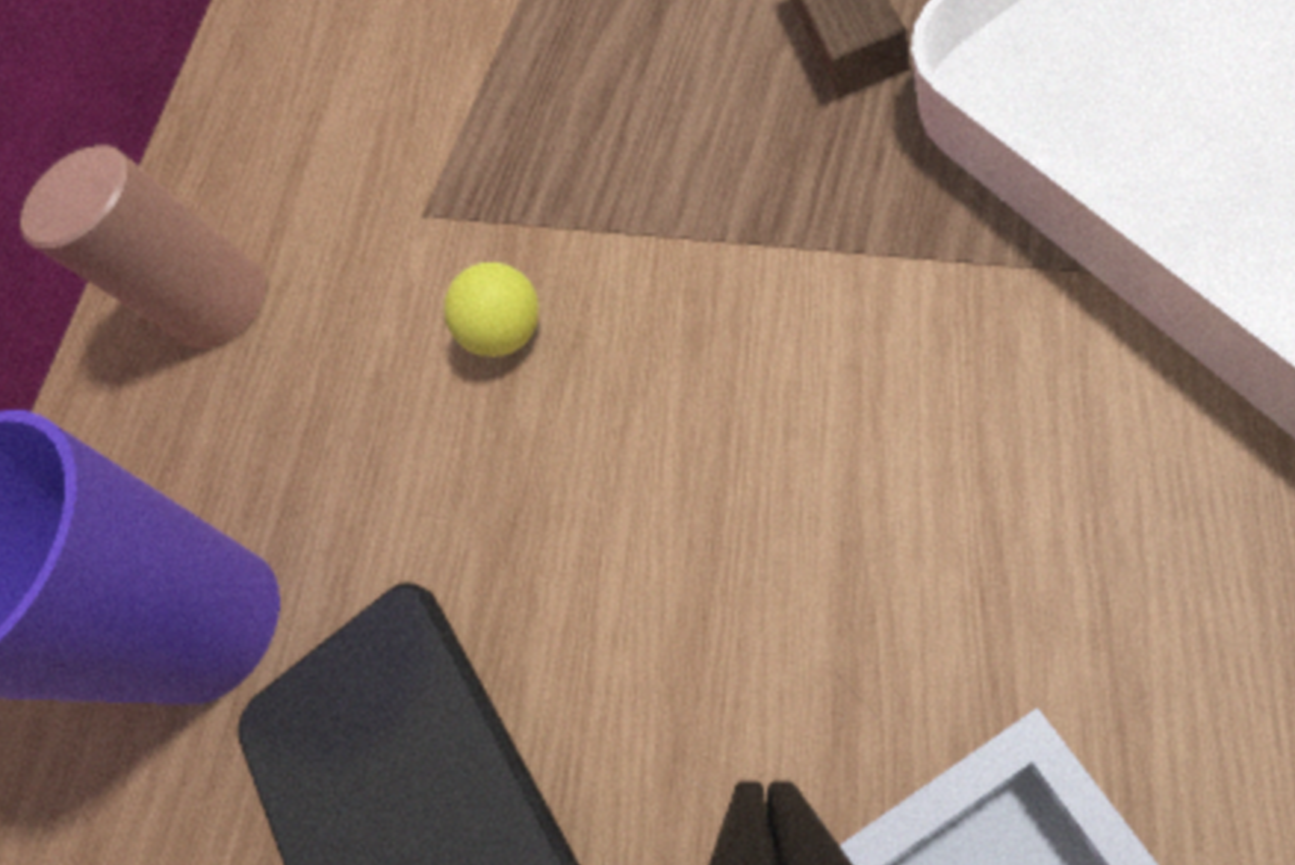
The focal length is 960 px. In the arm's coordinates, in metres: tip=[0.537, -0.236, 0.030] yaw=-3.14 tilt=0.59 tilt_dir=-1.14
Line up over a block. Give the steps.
Block: at (845, 13)
Where the gripper would land: (850, 835)
Gap right in the picture: about 0.021 m
Gap up in the picture: about 0.248 m
Picture right, in the arm's axes = (cos(yaw), sin(yaw)) = (cos(-3.14), sin(-3.14)) = (-1.000, -0.002)
Picture up, in the arm's axes = (-sin(yaw), cos(yaw)) = (0.002, -1.000)
Move = gap right * picture right + gap up * picture up = 0.021 * (-1.000, -0.002) + 0.248 * (0.002, -1.000) = (-0.021, -0.248) m
Target = tip + move = (0.537, -0.236) + (-0.021, -0.248) = (0.516, -0.484) m
Length of the move = sqrt((-0.021)^2 + (-0.248)^2) = 0.249 m
Lined up to begin with (within 0.02 m)? 0.249 >= 0.02, so no
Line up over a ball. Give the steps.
Ball: at (491, 308)
Where the gripper would land: (850, 835)
Gap right in the picture: about -0.097 m
Gap up in the picture: about 0.148 m
Picture right, in the arm's axes = (cos(yaw), sin(yaw)) = (cos(-3.14), sin(-3.14)) = (-1.000, -0.002)
Picture up, in the arm's axes = (-sin(yaw), cos(yaw)) = (0.002, -1.000)
Move = gap right * picture right + gap up * picture up = -0.097 * (-1.000, -0.002) + 0.148 * (0.002, -1.000) = (0.097, -0.148) m
Target = tip + move = (0.537, -0.236) + (0.097, -0.148) = (0.634, -0.384) m
Length of the move = sqrt(0.097^2 + (-0.148)^2) = 0.177 m
Lined up to begin with (within 0.02 m)? 0.177 >= 0.02, so no
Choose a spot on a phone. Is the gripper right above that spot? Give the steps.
Phone: at (402, 777)
Where the gripper would land: (850, 835)
Gap right in the picture: about -0.119 m
Gap up in the picture: about 0.014 m
Picture right, in the arm's axes = (cos(yaw), sin(yaw)) = (cos(-3.14), sin(-3.14)) = (-1.000, -0.002)
Picture up, in the arm's axes = (-sin(yaw), cos(yaw)) = (0.002, -1.000)
Move = gap right * picture right + gap up * picture up = -0.119 * (-1.000, -0.002) + 0.014 * (0.002, -1.000) = (0.119, -0.014) m
Target = tip + move = (0.537, -0.236) + (0.119, -0.014) = (0.656, -0.250) m
Length of the move = sqrt(0.119^2 + (-0.014)^2) = 0.120 m
Lined up (within 0.02 m)? 0.120 >= 0.02, so no
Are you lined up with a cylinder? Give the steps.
Cylinder: at (143, 246)
Where the gripper would land: (850, 835)
Gap right in the picture: about -0.215 m
Gap up in the picture: about 0.175 m
Picture right, in the arm's axes = (cos(yaw), sin(yaw)) = (cos(-3.14), sin(-3.14)) = (-1.000, -0.002)
Picture up, in the arm's axes = (-sin(yaw), cos(yaw)) = (0.002, -1.000)
Move = gap right * picture right + gap up * picture up = -0.215 * (-1.000, -0.002) + 0.175 * (0.002, -1.000) = (0.215, -0.175) m
Target = tip + move = (0.537, -0.236) + (0.215, -0.175) = (0.752, -0.411) m
Length of the move = sqrt(0.215^2 + (-0.175)^2) = 0.277 m
Lined up (within 0.02 m)? 0.277 >= 0.02, so no
